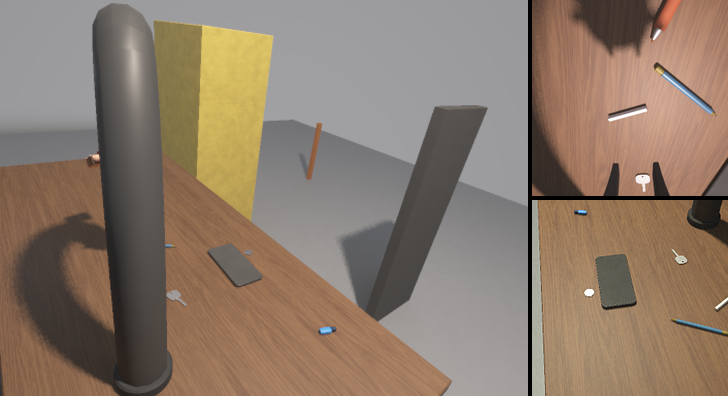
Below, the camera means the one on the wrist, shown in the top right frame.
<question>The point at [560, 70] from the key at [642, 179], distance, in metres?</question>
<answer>0.241</answer>
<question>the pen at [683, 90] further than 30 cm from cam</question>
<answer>nope</answer>
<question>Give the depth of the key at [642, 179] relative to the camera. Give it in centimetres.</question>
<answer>31.7</answer>
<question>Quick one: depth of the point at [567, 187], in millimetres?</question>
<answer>343</answer>
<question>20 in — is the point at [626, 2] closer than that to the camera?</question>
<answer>yep</answer>
